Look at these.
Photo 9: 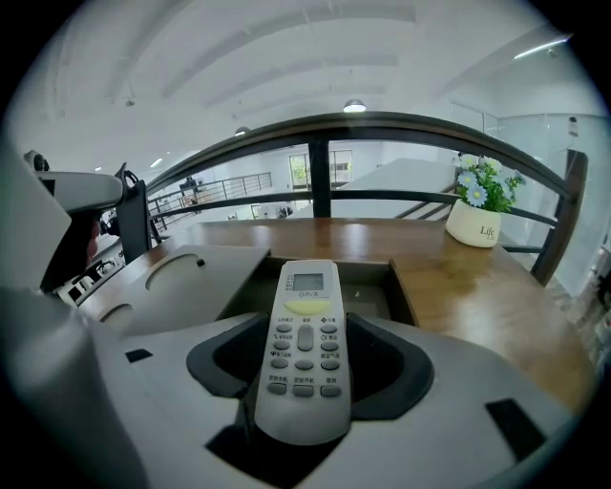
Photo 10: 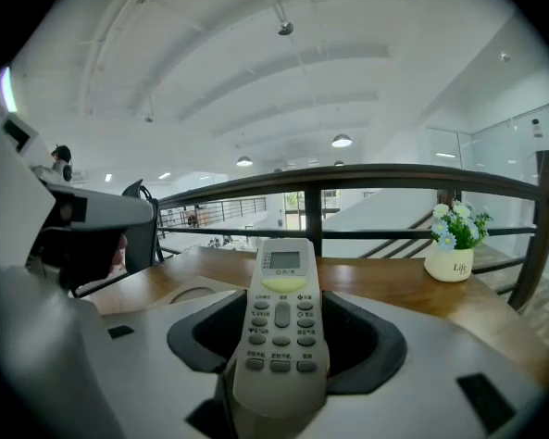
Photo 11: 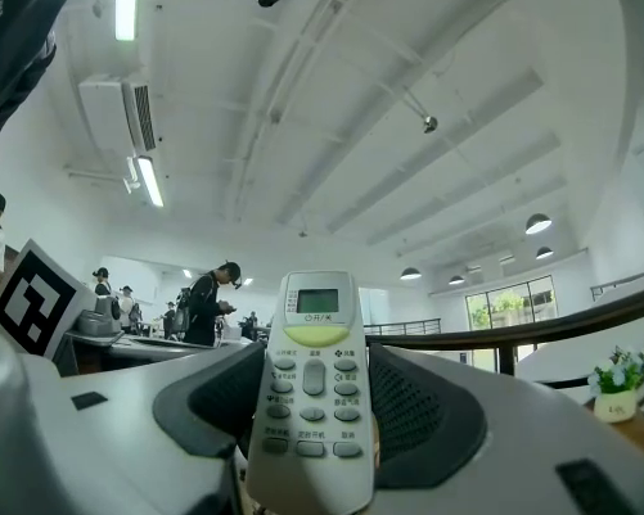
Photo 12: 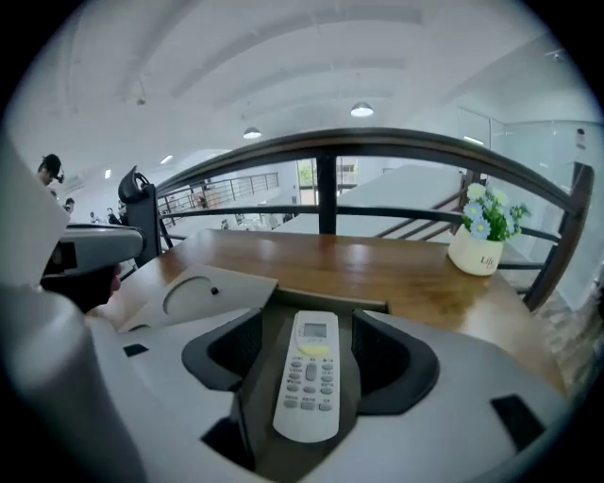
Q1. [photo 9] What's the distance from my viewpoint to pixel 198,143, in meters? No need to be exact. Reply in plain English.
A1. Roughly 3.54 m.

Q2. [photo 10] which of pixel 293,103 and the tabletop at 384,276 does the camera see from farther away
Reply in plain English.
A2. Pixel 293,103 is farther.

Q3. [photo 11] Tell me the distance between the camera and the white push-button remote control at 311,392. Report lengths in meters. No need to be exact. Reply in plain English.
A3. It's about 0.08 m away.

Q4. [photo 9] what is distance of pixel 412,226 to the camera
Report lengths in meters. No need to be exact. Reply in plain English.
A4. That's 0.30 m.

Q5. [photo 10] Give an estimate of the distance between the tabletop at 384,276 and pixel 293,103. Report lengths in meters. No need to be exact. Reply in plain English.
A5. Just about 4.63 m.

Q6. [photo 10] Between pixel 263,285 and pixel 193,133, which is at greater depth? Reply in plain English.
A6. Pixel 193,133, by depth.

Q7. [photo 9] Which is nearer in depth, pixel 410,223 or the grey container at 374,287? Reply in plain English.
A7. Pretty sure it's the grey container at 374,287.

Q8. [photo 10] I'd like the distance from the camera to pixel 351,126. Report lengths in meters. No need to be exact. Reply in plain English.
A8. It's roughly 4.17 m from the lens.

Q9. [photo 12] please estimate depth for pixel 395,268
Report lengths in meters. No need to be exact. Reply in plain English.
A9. Looks like 0.25 m.

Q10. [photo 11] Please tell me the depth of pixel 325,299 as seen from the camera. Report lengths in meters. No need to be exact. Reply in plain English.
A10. 0.11 m or so.

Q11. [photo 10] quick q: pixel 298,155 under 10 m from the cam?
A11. Yes

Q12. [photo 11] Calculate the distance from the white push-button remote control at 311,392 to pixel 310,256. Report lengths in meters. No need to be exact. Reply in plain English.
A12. My estimate is 5.40 m.

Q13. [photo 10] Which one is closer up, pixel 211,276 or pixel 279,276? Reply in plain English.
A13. Should be pixel 279,276.

